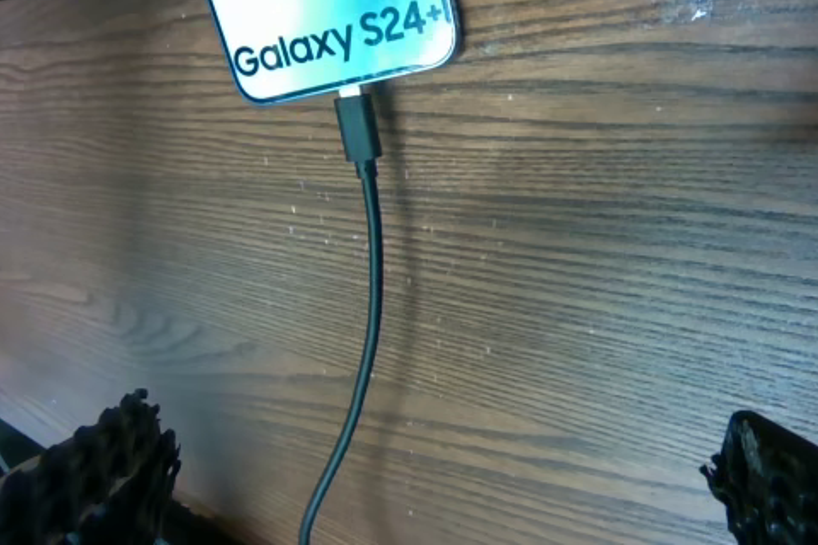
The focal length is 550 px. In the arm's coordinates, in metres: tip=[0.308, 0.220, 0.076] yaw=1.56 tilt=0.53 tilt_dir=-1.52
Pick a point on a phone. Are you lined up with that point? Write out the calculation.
Phone: at (333, 11)
Spot straight below the gripper: (604, 245)
Gap right in the picture: about -0.086 m
Gap up in the picture: about 0.061 m
Picture right, in the arm's axes = (cos(yaw), sin(yaw)) = (cos(1.56), sin(1.56)) = (0.011, 1.000)
Picture up, in the arm's axes = (-sin(yaw), cos(yaw)) = (-1.000, 0.011)
Move = gap right * picture right + gap up * picture up = -0.086 * (0.011, 1.000) + 0.061 * (-1.000, 0.011) = (-0.062, -0.085) m
Goal = tip + move = (0.308, 0.220) + (-0.062, -0.085) = (0.246, 0.135) m
Distance to move = sqrt((-0.062)^2 + (-0.085)^2) = 0.105 m
Lined up (within 0.02 m)? 0.105 >= 0.02, so no
